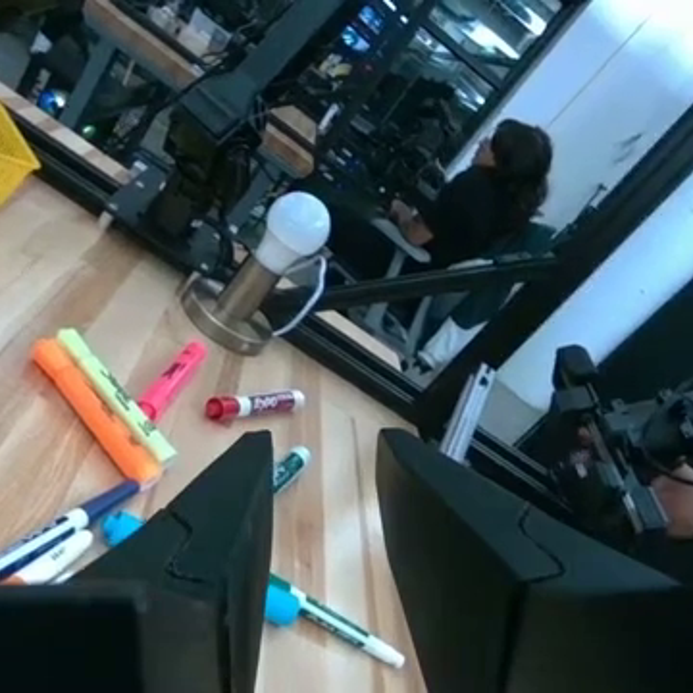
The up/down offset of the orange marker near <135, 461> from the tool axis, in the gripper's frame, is 134 mm down.
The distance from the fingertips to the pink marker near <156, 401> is 341 mm.
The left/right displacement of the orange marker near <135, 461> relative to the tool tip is 94 mm left.
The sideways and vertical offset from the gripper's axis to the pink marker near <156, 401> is 93 mm left and 126 mm down.
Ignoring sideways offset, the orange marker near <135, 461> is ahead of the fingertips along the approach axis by 233 mm.
